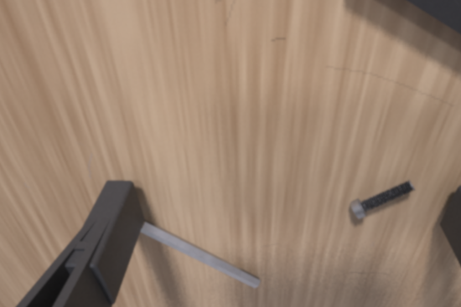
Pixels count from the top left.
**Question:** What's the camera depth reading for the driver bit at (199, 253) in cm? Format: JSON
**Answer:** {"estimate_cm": 12.8}

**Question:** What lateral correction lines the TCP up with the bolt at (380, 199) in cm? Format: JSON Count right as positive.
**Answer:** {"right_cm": 2.7}

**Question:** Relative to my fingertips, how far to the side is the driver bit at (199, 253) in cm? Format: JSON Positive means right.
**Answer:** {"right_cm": -3.3}

